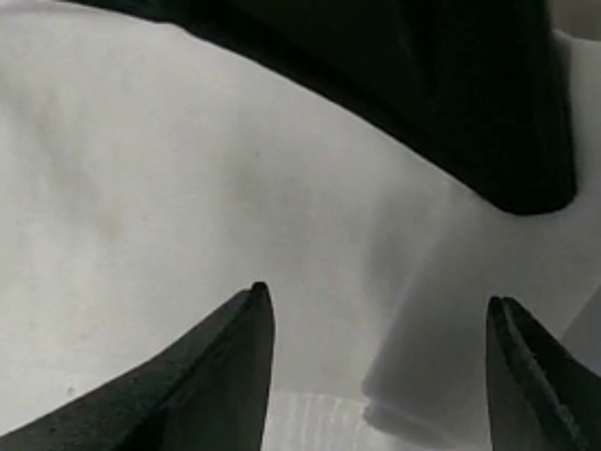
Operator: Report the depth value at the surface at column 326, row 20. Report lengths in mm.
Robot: It's 142mm away.
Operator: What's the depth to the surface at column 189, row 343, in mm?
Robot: The camera is 119mm from the surface at column 189, row 343.
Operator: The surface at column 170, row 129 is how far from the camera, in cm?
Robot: Looks like 22cm.
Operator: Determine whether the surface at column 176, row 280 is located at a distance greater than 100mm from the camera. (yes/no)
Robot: Yes
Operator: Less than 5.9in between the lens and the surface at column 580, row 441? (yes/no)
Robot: Yes
